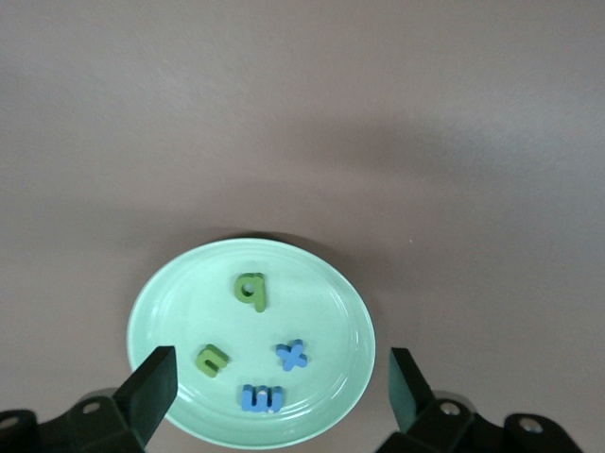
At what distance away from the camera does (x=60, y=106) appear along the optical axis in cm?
26.1

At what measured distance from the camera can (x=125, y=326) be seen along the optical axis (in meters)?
0.315

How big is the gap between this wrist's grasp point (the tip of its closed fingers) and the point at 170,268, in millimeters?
145

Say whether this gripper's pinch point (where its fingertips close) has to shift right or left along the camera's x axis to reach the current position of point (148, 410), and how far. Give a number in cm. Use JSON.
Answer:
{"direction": "left", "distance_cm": 4.3}

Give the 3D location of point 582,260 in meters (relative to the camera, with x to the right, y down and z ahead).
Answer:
(0.235, 0.026, 0.307)

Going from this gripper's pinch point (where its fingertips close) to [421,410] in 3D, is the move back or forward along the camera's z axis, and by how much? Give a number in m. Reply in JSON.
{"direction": "back", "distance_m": 0.051}

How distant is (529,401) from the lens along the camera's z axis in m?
0.351

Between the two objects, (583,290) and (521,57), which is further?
(583,290)

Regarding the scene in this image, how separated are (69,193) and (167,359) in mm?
206

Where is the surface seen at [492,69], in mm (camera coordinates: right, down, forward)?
(134, -116, 261)

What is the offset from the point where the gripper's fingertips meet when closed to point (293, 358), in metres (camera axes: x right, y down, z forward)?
(0.000, 0.048, 0.152)

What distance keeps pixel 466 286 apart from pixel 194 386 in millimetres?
256

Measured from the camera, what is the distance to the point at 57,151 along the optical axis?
271 millimetres

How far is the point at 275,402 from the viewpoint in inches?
12.92

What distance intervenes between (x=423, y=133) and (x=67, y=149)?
0.873 feet

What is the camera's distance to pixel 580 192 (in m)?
0.290

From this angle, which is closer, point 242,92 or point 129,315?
point 242,92

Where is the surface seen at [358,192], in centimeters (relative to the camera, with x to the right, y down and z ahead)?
(4.1, -3.0, 28.5)

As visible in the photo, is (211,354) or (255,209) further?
(211,354)

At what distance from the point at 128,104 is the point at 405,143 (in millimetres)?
205

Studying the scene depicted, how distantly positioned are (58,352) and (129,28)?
0.905 ft

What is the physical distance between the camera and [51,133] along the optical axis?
267 mm

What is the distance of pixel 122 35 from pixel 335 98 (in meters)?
0.153

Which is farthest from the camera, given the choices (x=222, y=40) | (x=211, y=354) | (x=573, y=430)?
(x=573, y=430)

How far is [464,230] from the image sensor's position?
297mm

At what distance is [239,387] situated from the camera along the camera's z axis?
0.332 m

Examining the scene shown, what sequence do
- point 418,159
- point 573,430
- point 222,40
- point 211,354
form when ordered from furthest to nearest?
point 573,430
point 211,354
point 418,159
point 222,40
